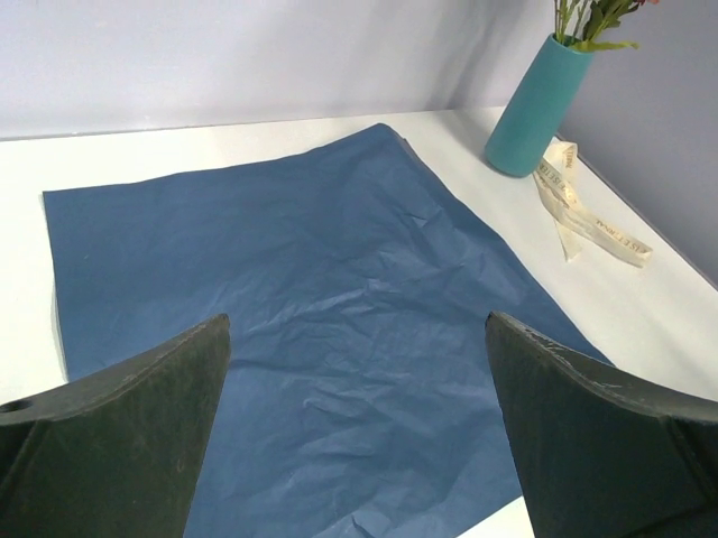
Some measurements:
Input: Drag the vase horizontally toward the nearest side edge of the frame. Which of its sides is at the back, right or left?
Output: left
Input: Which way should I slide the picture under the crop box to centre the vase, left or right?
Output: left
